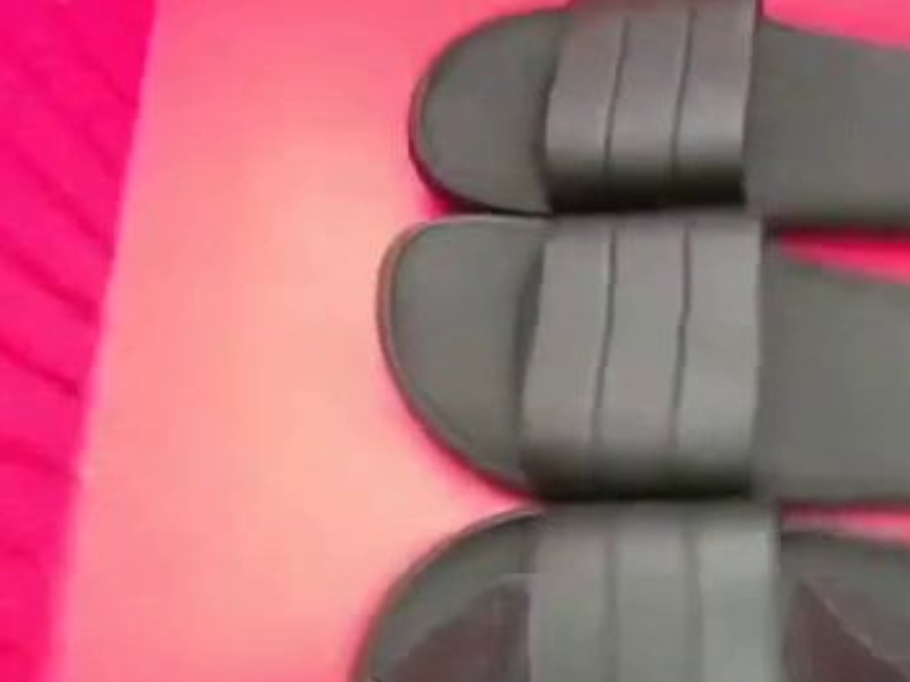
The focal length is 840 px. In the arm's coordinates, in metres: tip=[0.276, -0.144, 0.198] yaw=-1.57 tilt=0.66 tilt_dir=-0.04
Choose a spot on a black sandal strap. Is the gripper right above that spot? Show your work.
Black sandal strap: pixel (652, 86)
Where the gripper would land: (595, 675)
Offset right in the image: about 0.019 m
Offset up in the image: about 0.197 m
Image right, in the arm's axes = (cos(yaw), sin(yaw)) = (cos(-1.57), sin(-1.57)) = (0.001, -1.000)
Image up, in the arm's axes = (-sin(yaw), cos(yaw)) = (1.000, 0.001)
Move = offset right * image right + offset up * image up = 0.019 * (0.001, -1.000) + 0.197 * (1.000, 0.001) = (0.197, -0.019) m
Target = tip + move = (0.276, -0.144) + (0.197, -0.019) = (0.473, -0.163) m
Distance to move = sqrt(0.197^2 + (-0.019)^2) = 0.198 m
Lined up (within 0.02 m)? 0.198 >= 0.02, so no
